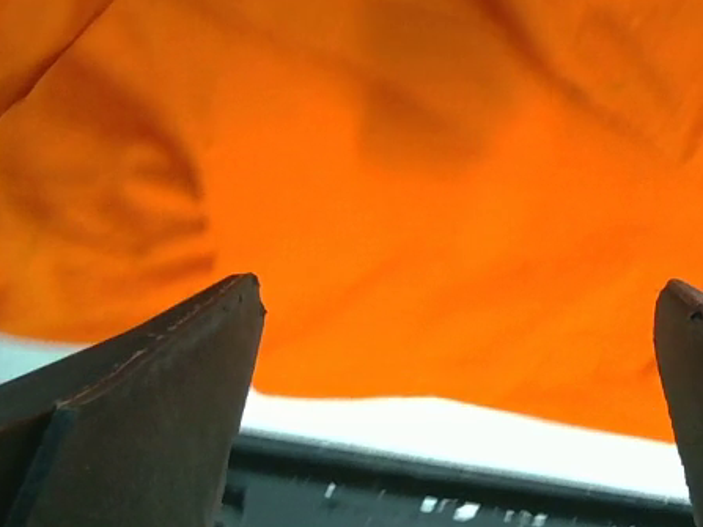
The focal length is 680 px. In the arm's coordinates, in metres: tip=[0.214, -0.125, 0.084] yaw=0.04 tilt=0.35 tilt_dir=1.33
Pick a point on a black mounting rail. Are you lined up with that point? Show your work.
Black mounting rail: at (433, 510)
Where the gripper would land: (427, 158)
Error right in the image ≈ 0.000 m
Error up in the image ≈ -0.180 m
Image right, in the arm's axes = (cos(yaw), sin(yaw)) = (cos(0.04), sin(0.04)) = (0.999, 0.040)
Image up, in the arm's axes = (-sin(yaw), cos(yaw)) = (-0.040, 0.999)
Move = error right × image right + error up × image up = 0.000 × (0.999, 0.040) + (-0.180) × (-0.040, 0.999) = (0.007, -0.180) m
New position = tip + move = (0.214, -0.125) + (0.007, -0.180) = (0.221, -0.305) m
Length of the move = √(0.007² + (-0.180)²) = 0.180 m
Lined up (within 0.02 m)? 0.180 ≥ 0.02, so no
